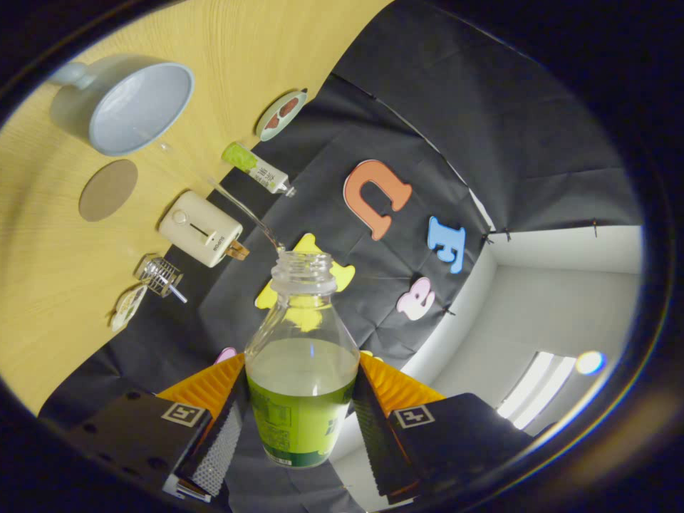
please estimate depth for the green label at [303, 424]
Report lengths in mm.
88 mm

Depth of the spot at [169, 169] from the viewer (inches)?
13.2 in

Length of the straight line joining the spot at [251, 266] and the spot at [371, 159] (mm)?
675 mm

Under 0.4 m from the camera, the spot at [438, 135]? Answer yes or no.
no

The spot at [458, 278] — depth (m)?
1.279 m

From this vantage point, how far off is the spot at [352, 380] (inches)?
4.1 in

